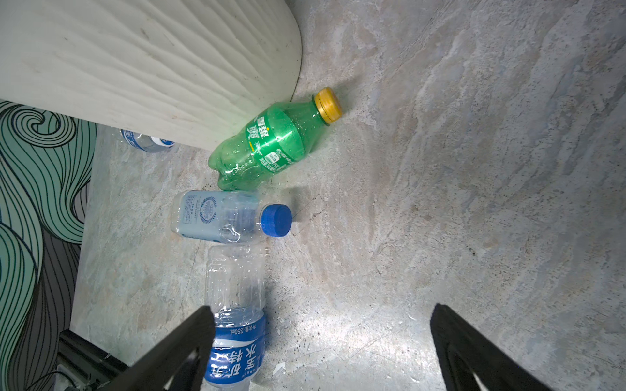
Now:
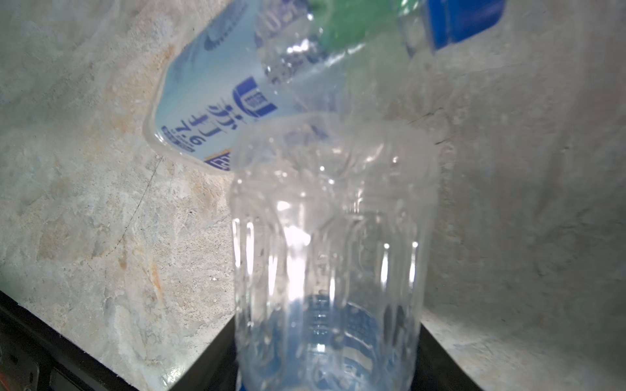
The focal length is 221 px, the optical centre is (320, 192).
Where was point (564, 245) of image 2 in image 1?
[386, 254]
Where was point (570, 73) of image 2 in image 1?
[366, 165]
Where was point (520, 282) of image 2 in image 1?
[372, 280]
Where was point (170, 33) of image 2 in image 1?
[195, 182]
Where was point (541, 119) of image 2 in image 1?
[360, 189]
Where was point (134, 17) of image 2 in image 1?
[178, 177]
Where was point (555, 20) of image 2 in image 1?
[354, 141]
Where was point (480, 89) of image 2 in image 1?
[332, 181]
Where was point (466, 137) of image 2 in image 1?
[331, 206]
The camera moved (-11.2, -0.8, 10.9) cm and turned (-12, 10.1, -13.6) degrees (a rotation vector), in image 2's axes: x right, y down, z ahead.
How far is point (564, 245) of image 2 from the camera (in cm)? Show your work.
Same point in image 1: (386, 254)
Lens distortion: small
With the camera's turn undone = (386, 254) rotated by (12, -10.1, 13.6) degrees = (334, 214)
Parallax in x = 334 - 564 = -230 px
Pixels from centre = 334 - 320 = 14 px
Depth = (focal length · move right - pixels from centre · move ahead) / parallax = (221 · (-11.2) - 14 · 10.9) / (-230) = (-2475.2 - 152.6) / (-230) = -2627.8 / (-230) = 11.4 cm
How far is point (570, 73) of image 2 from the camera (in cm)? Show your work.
Same point in image 1: (366, 165)
Lens distortion: small, but non-square pixels can throw off triangulation
Estimated depth ≈ 11.5 cm
